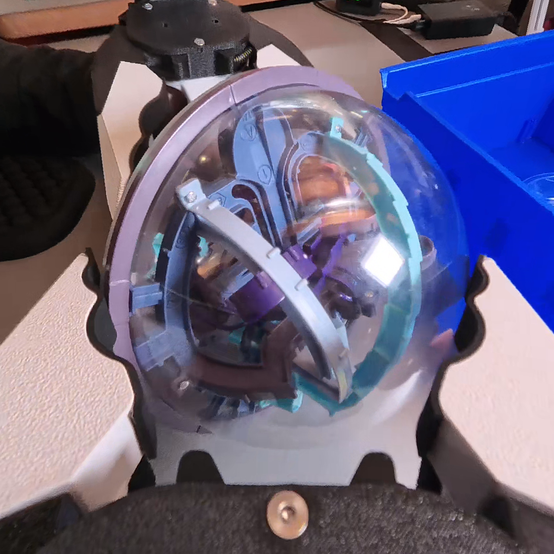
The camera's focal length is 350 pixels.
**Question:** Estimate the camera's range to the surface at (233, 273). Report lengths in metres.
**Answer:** 0.109 m

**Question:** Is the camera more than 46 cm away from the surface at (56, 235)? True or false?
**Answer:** false

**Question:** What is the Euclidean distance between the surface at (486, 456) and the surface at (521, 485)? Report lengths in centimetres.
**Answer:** 0.6 cm

